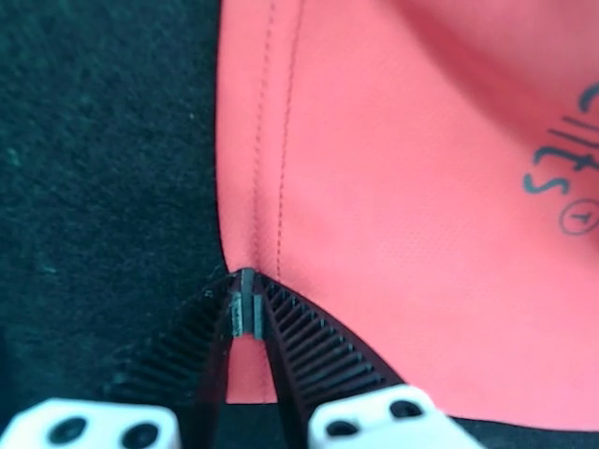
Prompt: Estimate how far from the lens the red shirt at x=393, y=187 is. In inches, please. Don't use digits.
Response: five inches

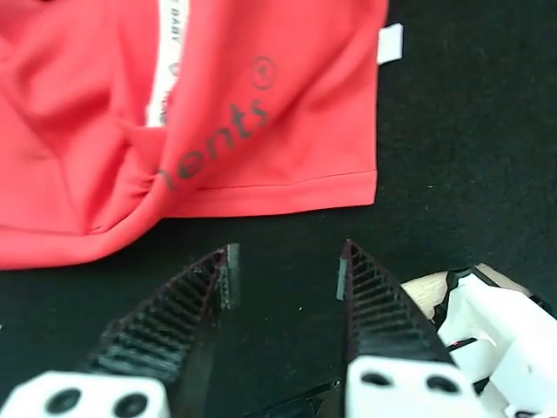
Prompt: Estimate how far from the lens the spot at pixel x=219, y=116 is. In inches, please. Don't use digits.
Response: seven inches

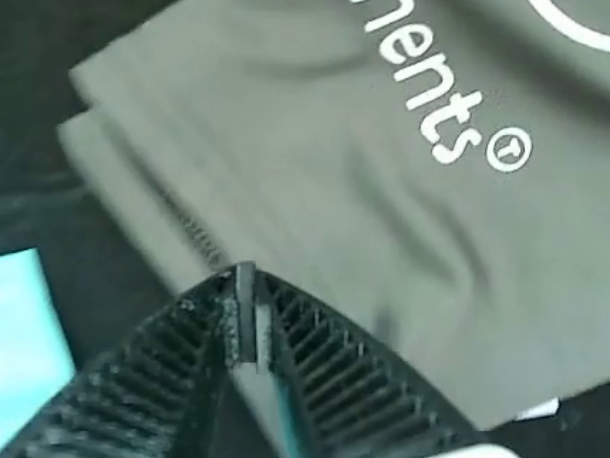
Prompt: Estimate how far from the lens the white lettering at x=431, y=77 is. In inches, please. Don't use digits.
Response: seven inches

